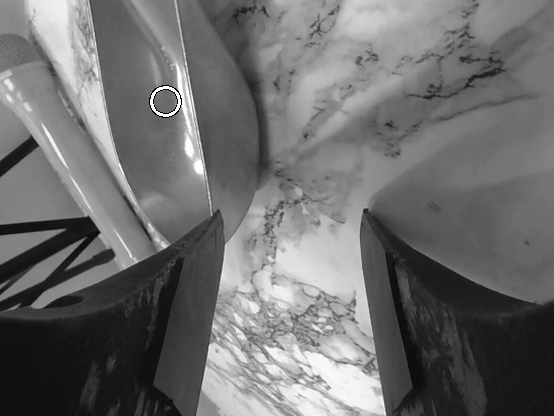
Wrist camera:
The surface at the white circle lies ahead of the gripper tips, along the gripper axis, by 0.065 meters.
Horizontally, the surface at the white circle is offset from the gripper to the left.
